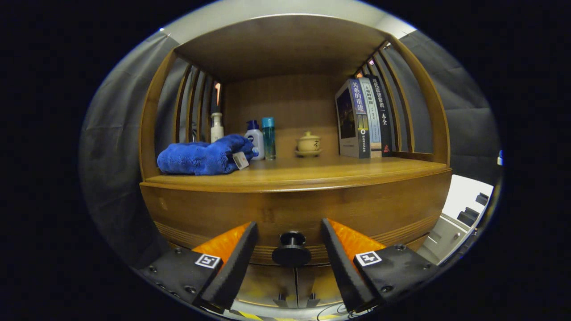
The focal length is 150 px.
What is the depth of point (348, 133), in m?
0.383
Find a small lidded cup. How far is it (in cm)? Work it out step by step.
Position in the image: (308, 143)
Opposite edges: (296, 144), (320, 143)
Size in pixels = sqrt((320 - 296)^2 + (144 - 143)^2) = 24 px
Physical size ≈ 7.0 cm
Depth = focal length * physical size / size in pixels = 150 * 7.0 / 24 = 43.8 cm
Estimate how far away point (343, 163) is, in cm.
26.1
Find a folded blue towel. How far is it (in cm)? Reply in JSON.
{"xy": [203, 157], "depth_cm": 19.6}
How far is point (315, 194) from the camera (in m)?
0.155
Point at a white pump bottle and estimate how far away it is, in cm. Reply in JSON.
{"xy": [217, 127], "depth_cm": 41.2}
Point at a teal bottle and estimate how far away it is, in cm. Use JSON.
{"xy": [268, 137], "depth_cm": 42.6}
